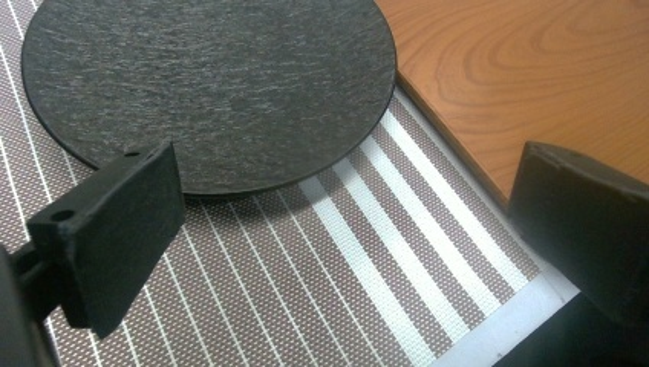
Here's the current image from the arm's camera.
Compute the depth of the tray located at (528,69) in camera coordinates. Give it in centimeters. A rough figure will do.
Depth: 25 cm.
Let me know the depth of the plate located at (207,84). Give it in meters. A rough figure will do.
Maybe 0.19 m.
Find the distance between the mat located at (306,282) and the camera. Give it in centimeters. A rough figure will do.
It's roughly 16 cm from the lens.
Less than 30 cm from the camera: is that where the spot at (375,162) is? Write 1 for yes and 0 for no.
1
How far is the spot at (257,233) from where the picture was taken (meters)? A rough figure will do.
I'd say 0.17 m.
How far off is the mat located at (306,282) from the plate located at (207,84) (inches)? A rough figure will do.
5 in
